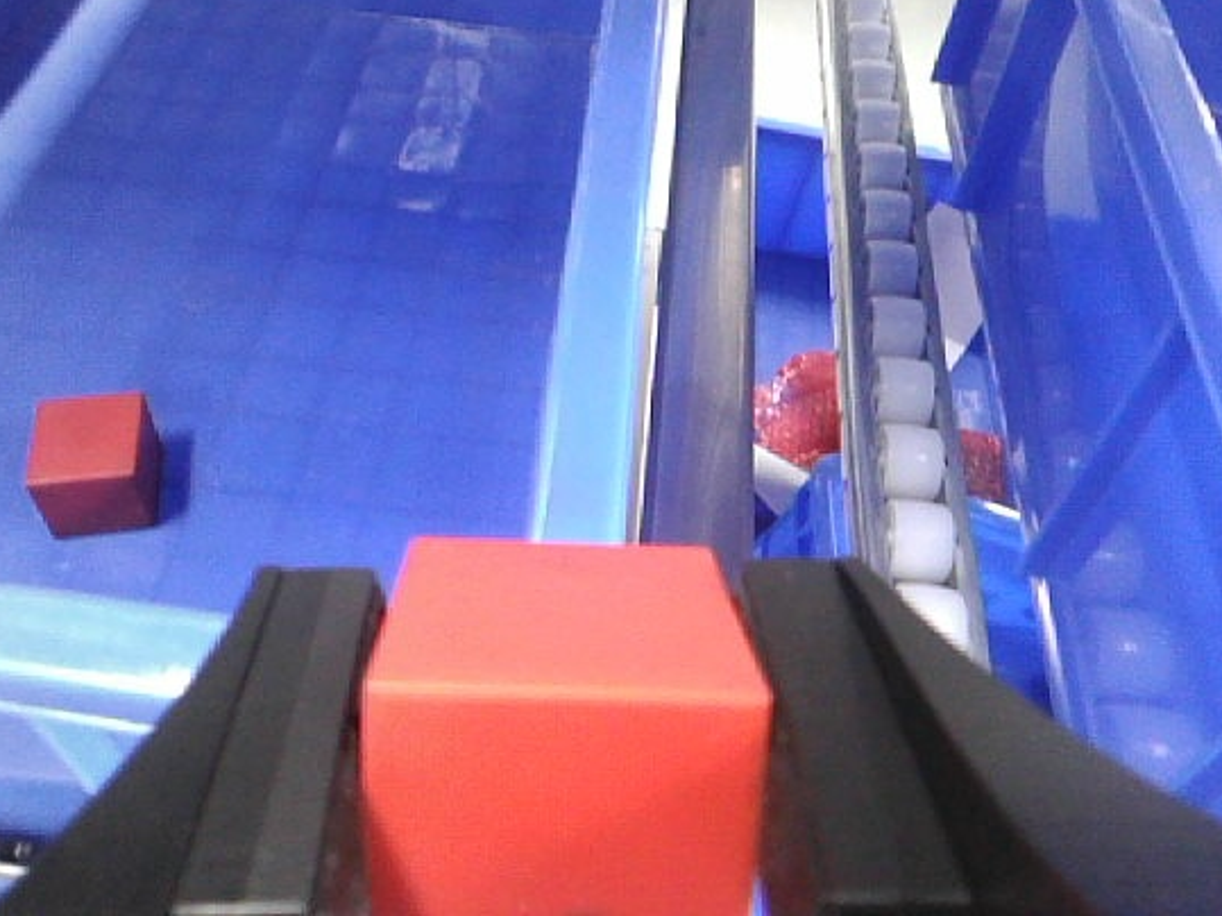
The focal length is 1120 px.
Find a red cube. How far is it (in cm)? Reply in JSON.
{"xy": [91, 479], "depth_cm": 37.4}
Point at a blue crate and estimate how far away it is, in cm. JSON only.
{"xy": [1109, 60], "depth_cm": 34.4}
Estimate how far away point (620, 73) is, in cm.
30.7
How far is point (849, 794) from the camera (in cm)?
7.9
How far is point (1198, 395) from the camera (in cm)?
29.5
